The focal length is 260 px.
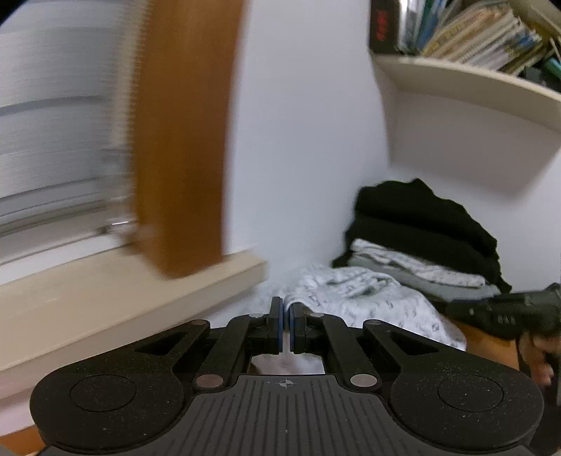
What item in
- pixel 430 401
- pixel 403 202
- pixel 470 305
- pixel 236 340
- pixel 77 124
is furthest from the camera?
pixel 403 202

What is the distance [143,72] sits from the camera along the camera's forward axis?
0.583ft

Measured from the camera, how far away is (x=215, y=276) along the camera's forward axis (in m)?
0.242

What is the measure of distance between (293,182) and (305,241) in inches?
4.21

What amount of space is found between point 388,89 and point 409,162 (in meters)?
0.214

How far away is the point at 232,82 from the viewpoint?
21.0 cm

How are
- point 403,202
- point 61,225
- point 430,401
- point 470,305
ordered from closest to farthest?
1. point 430,401
2. point 61,225
3. point 470,305
4. point 403,202

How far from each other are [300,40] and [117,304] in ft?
1.172

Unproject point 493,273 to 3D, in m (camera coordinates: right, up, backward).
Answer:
(0.391, -0.074, -0.386)

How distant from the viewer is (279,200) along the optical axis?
331mm

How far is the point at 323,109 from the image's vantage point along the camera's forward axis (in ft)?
1.174

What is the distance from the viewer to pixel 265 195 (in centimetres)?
30.7

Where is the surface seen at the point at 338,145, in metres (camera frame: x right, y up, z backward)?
(0.085, 0.148, -0.420)

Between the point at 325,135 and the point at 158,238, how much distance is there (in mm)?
282

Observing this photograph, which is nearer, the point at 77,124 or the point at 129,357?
the point at 129,357

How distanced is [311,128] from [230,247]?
19.5 cm

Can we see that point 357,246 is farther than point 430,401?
Yes

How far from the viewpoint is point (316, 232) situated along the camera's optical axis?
0.432 metres

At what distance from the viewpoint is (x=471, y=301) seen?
37.9cm

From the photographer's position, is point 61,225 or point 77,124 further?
point 61,225

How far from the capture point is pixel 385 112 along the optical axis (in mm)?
551

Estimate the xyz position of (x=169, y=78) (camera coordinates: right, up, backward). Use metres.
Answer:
(-0.097, 0.126, -0.172)

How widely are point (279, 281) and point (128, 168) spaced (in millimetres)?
260
